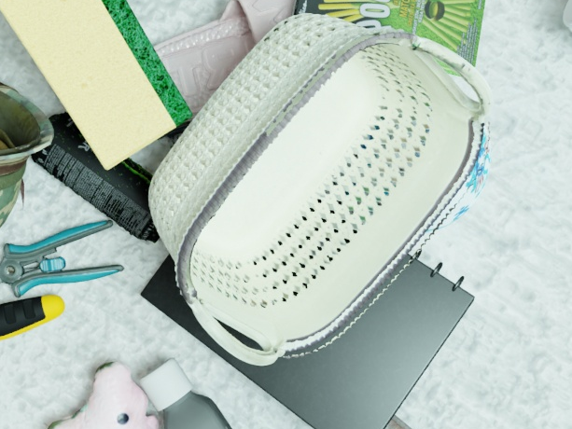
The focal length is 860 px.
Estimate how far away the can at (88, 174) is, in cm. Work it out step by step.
Edges: (40, 151), (157, 239)
Physical span across the view ≈ 12.8 cm
Apparent span = √((157 - 40)² + (239 - 151)²) = 146 px
Distance from the camera = focal length · physical span / apparent span = 860 · 12.8 / 146 = 75.4 cm
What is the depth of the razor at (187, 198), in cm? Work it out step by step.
Edges: (227, 129), (161, 240)
Physical span across the view ≈ 11.4 cm
Apparent span = √((227 - 161)² + (240 - 129)²) = 129 px
Distance from the camera = focal length · physical span / apparent span = 860 · 11.4 / 129 = 76.0 cm
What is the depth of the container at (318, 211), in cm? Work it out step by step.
Edges: (455, 52), (198, 324)
Physical span across the view ≈ 27.6 cm
Apparent span = √((455 - 198)² + (324 - 52)²) = 374 px
Distance from the camera = focal length · physical span / apparent span = 860 · 27.6 / 374 = 63.5 cm
